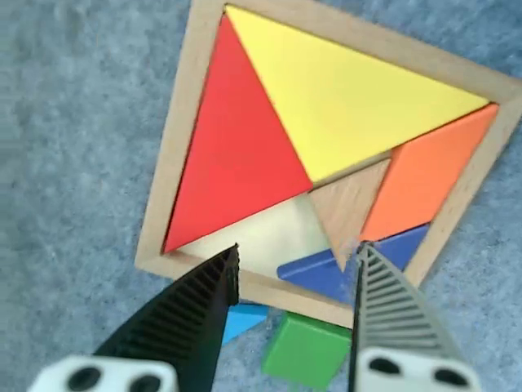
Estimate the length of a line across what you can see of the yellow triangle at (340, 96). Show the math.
Actual span ≈ 4.7 cm
Edges: (311, 178), (357, 52)
Apparent span = √((357 - 311)² + (178 - 52)²) = 134 px
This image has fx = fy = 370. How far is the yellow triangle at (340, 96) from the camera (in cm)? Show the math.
Distance = focal length × actual span / apparent span = 370 × 4.7 / 134 = 13.0 cm
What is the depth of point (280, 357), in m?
0.178
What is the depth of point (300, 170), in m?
0.140
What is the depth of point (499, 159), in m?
0.147
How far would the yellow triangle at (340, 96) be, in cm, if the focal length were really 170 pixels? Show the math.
Distance = focal length × actual span / apparent span = 170 × 4.7 / 134 = 6.0 cm
